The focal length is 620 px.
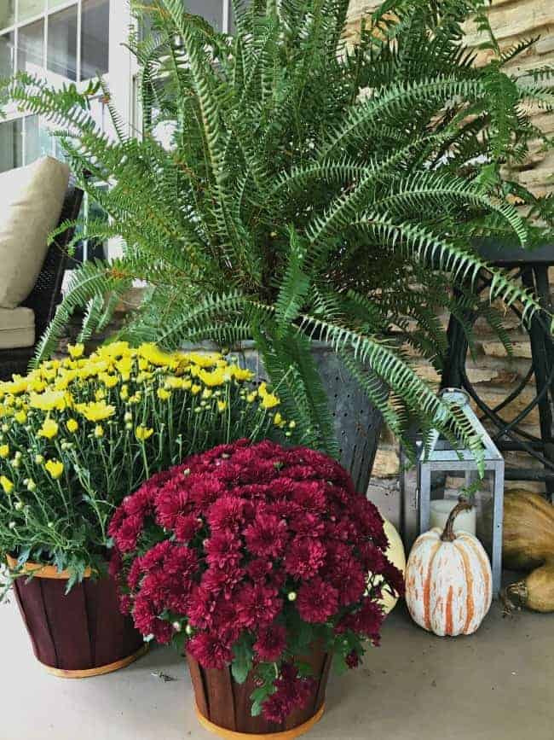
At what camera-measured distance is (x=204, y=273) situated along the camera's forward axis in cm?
97

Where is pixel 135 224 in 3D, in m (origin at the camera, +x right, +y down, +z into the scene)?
(-0.23, -0.23, 0.99)

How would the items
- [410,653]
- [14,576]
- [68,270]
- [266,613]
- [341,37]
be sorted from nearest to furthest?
[266,613] → [14,576] → [410,653] → [341,37] → [68,270]

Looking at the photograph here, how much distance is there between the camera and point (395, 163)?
0.89 m

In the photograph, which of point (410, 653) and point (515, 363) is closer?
point (410, 653)

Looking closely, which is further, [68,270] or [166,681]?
[68,270]

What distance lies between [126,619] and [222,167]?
2.10ft

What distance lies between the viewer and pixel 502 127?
2.60 feet

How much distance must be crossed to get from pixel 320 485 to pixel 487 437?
532 mm

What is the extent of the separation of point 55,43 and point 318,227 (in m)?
2.53

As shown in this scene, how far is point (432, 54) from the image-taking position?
38.3 inches

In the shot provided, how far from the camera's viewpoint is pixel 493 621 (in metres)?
1.00

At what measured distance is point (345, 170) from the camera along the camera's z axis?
90 centimetres

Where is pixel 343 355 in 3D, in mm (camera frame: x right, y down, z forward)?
(100, -22, 924)

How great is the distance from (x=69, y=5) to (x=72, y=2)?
0.03 metres

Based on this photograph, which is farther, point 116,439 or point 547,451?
point 547,451

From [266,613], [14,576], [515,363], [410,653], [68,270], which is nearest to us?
[266,613]

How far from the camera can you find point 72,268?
2447mm

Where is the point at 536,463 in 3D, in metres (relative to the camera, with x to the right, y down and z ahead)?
(0.61, 0.22, 1.45)

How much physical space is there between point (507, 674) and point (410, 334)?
558 mm

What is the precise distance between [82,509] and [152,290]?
16.9 inches

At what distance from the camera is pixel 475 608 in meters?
0.93

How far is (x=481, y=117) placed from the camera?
1063 mm
